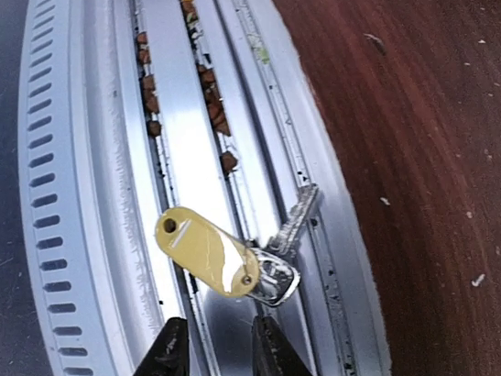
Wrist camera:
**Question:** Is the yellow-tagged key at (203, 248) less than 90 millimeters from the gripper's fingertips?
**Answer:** Yes

